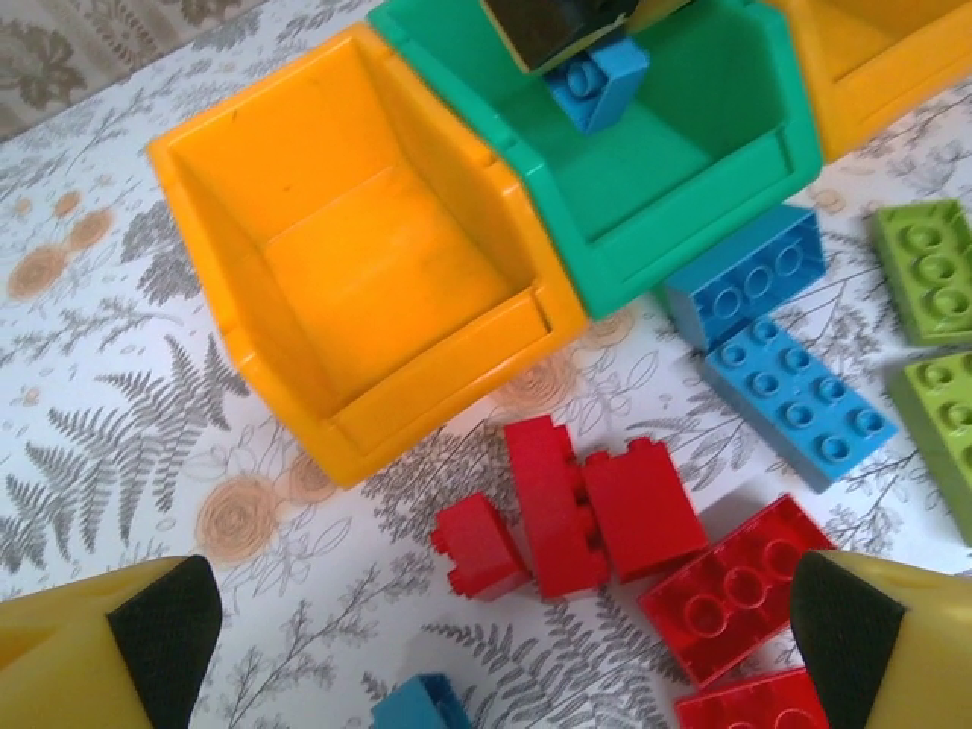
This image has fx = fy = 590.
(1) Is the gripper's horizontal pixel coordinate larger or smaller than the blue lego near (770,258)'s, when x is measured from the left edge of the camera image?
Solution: smaller
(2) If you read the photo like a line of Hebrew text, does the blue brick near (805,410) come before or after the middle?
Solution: before
